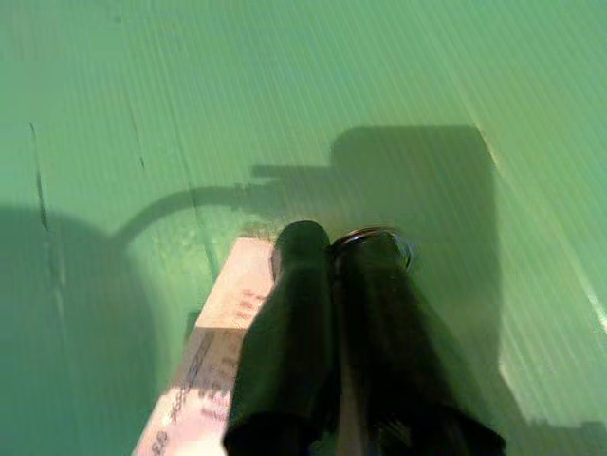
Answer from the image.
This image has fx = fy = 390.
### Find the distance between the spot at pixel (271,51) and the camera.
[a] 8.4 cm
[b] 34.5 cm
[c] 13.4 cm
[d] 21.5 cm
c

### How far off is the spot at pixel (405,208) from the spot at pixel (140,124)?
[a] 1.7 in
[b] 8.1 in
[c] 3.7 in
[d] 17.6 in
c

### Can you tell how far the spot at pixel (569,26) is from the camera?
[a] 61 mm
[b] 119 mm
b

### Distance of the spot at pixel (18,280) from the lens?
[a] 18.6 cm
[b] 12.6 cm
b

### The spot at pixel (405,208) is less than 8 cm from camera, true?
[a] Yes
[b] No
b

